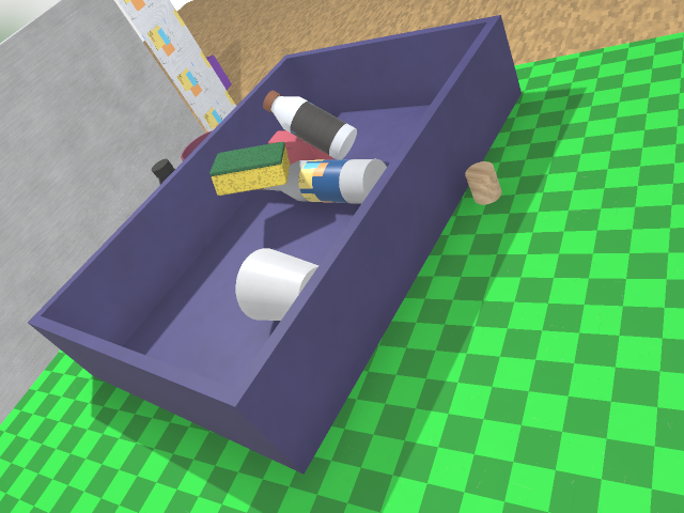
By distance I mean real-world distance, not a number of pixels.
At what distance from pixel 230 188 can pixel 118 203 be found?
1.393ft

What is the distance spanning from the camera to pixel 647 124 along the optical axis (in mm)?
656

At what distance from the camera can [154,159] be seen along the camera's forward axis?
118.2 centimetres

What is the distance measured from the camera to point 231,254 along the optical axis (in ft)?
2.750

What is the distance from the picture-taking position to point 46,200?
0.993 m

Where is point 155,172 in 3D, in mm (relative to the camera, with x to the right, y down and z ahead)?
(-283, -127, 861)

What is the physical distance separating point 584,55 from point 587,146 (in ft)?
0.721

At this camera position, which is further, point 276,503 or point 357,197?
point 357,197

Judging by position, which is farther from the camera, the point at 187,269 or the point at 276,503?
the point at 187,269

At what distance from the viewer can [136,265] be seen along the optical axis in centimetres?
79.8

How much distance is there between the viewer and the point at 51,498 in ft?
2.116

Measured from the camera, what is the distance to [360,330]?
1.874ft

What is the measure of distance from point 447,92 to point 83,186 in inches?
28.35

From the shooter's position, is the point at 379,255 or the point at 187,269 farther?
the point at 187,269

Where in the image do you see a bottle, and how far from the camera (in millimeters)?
[331,180], 763 millimeters

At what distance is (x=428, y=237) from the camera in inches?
25.74

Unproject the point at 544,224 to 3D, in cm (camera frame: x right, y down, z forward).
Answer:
(22.0, -3.4, 61.5)

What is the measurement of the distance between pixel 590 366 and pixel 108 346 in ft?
1.530

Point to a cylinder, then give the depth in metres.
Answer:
[483,183], 0.658 metres

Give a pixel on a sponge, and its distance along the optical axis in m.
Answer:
(250, 169), 0.776 m
